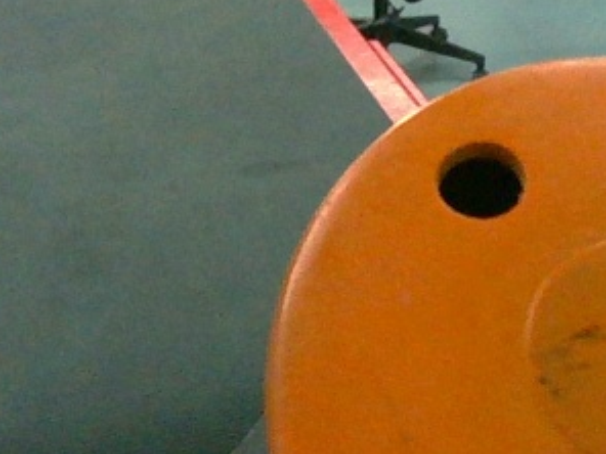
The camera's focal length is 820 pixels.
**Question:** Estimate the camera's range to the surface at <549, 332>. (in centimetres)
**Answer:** 7 centimetres

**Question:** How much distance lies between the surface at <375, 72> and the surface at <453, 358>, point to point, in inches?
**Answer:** 25 inches

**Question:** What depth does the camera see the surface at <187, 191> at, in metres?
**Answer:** 0.55 metres

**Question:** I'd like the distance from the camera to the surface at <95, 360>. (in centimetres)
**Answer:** 43 centimetres

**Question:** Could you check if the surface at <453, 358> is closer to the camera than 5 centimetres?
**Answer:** no

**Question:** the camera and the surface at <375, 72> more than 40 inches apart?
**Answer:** no

